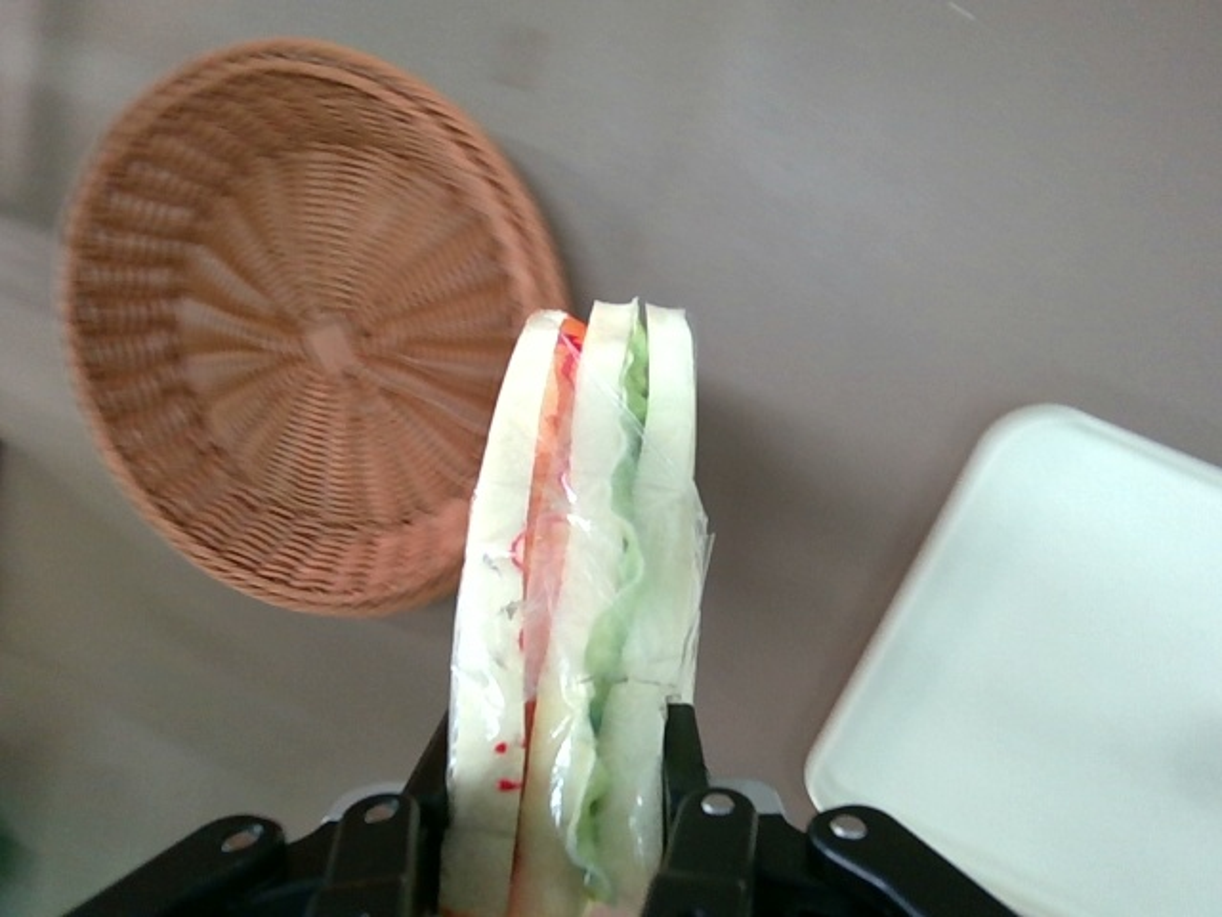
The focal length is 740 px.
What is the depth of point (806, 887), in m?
0.10
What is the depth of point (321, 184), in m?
0.41
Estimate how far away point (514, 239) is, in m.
0.35
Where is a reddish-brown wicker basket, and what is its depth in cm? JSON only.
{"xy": [308, 256], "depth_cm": 41.9}
